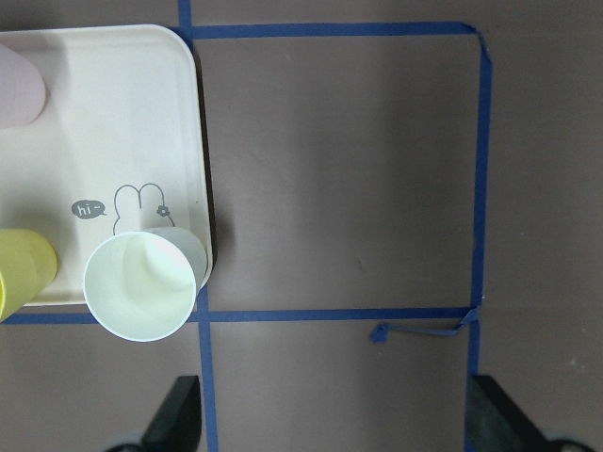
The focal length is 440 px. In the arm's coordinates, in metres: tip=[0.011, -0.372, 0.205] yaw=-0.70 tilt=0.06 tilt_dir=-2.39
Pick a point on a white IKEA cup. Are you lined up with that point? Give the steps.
White IKEA cup: at (143, 275)
Spot straight below the gripper: (320, 253)
Error right in the image: about -0.150 m
Error up in the image: about -0.016 m
Image right, in the arm's axes = (cos(yaw), sin(yaw)) = (cos(-0.70), sin(-0.70)) = (0.765, -0.644)
Image up, in the arm's axes = (-sin(yaw), cos(yaw)) = (0.644, 0.765)
Move = error right * image right + error up * image up = -0.150 * (0.765, -0.644) + (-0.016) * (0.644, 0.765) = (-0.125, 0.084) m
Target = tip + move = (0.011, -0.372) + (-0.125, 0.084) = (-0.114, -0.288) m
Distance to move = sqrt((-0.125)^2 + 0.084^2) = 0.151 m
Lined up (within 0.02 m)? 0.151 >= 0.02, so no
